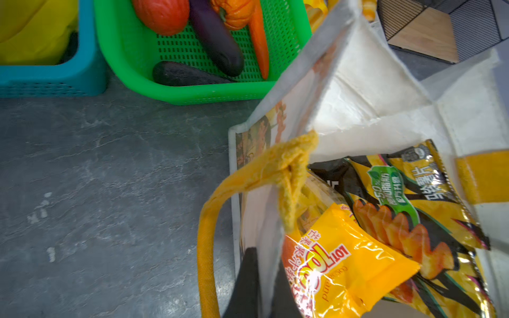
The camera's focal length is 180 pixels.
To line the tool tip up with the orange pumpkin at (236,11), do you move up or down in the image? Use a full sentence.
To face the orange pumpkin at (236,11) head-on, the arm should shift in its camera frame up.

Are my finger tips less than 20 centimetres off from the carrot at (257,30)? True or false?
False

Which horizontal and vertical shift centers the end effector on the dark eggplant at (221,48), in cm? Round it. Use a full sentence.
The sideways and vertical offset from the gripper's axis to the dark eggplant at (221,48) is 5 centimetres to the left and 10 centimetres up.

If we only count the gripper's forward direction, how far is the dark eggplant at (221,48) from the fingertips, in cm? Round it. Use a full sentence.
Along where the gripper points, the separation between its tips and the dark eggplant at (221,48) is 25 centimetres.

What forward advance puts the fingertips level with the green basket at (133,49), in cm? Round it. Use a full sentence.
In the gripper's forward direction, the gap from the tips to the green basket measures 19 centimetres.

Operator question: how far should I jog the arm left/right and up/down to center on the green basket, in cm? Round it. Use a full sentence.
For a straight-on approach to the green basket, shift the end effector 15 centimetres to the left and 10 centimetres up.

what sideways move puts the gripper in line with the orange pumpkin at (236,11), in cm? Round it. Use a full sentence.
Centering the tool tip on the orange pumpkin at (236,11) calls for a sideways translation of 3 centimetres to the left.

